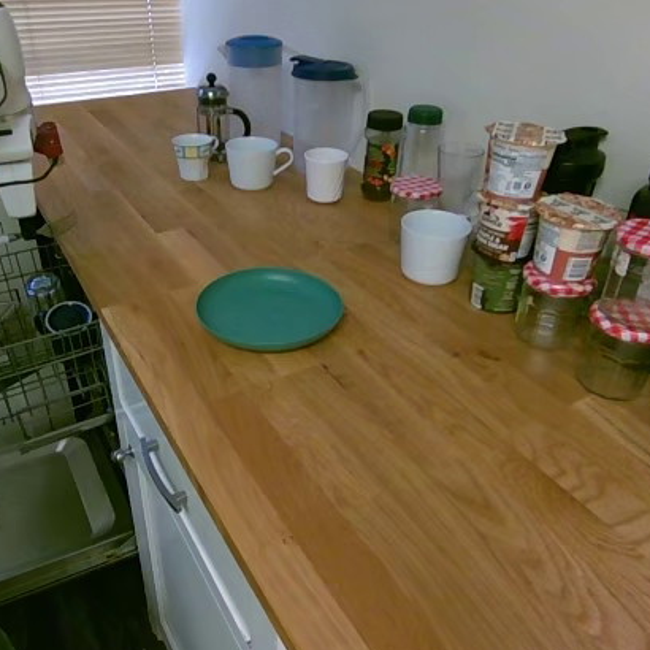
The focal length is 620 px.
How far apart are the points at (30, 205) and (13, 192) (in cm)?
2.8
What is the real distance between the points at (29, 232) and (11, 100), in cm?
22.3
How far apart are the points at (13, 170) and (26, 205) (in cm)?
4.9
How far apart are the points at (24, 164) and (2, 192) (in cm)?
4.8
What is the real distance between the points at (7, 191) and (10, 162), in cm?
3.7
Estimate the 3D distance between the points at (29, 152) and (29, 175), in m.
0.029
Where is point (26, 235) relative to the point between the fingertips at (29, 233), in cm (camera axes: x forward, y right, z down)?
-1.0, -0.1, 0.4
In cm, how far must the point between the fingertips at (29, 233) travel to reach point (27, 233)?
1.1
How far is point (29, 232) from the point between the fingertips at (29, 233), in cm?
1.4
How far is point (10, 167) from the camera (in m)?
0.807
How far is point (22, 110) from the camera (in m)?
0.819
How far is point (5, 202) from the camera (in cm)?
82.2
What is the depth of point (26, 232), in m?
0.961
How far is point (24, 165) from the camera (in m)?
0.812
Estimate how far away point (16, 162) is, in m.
0.811
